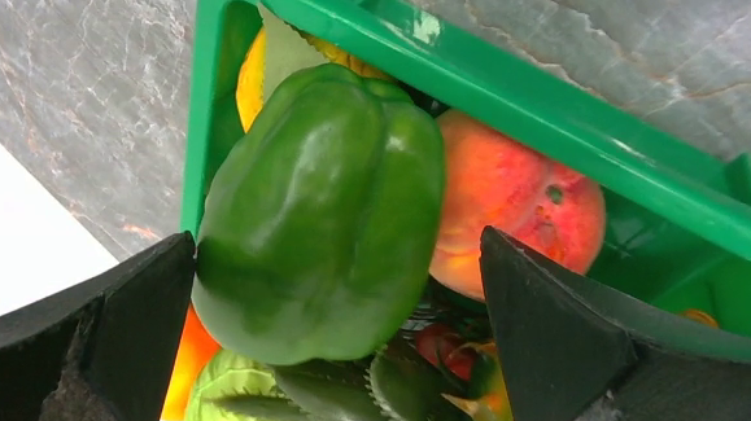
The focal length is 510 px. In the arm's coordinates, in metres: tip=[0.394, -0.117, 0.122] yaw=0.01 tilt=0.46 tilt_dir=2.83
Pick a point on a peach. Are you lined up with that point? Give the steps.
Peach: at (505, 185)
Going straight down, the gripper lands at: (337, 239)
Gap right in the image ≈ 0.040 m
Gap up in the image ≈ 0.001 m
Image right, in the arm's axes = (cos(yaw), sin(yaw)) = (cos(0.01), sin(0.01)) = (1.000, 0.010)
Image up, in the arm's axes = (-sin(yaw), cos(yaw)) = (-0.010, 1.000)
Move = gap right × image right + gap up × image up = 0.040 × (1.000, 0.010) + 0.001 × (-0.010, 1.000) = (0.040, 0.001) m
Goal = tip + move = (0.394, -0.117) + (0.040, 0.001) = (0.434, -0.116) m
Distance to move = √(0.040² + 0.001²) = 0.040 m
Lined up (within 0.02 m)? 0.040 ≥ 0.02, so no
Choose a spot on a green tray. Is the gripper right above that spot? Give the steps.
Green tray: at (677, 244)
Going straight down, the gripper lands at: (337, 239)
Gap right in the image ≈ 0.117 m
Gap up in the image ≈ -0.063 m
Image right, in the arm's axes = (cos(yaw), sin(yaw)) = (cos(0.01), sin(0.01)) = (1.000, 0.010)
Image up, in the arm's axes = (-sin(yaw), cos(yaw)) = (-0.010, 1.000)
Move = gap right × image right + gap up × image up = 0.117 × (1.000, 0.010) + (-0.063) × (-0.010, 1.000) = (0.118, -0.062) m
Goal = tip + move = (0.394, -0.117) + (0.118, -0.062) = (0.512, -0.179) m
Distance to move = √(0.118² + (-0.062)²) = 0.133 m
Lined up (within 0.02 m)? 0.133 ≥ 0.02, so no
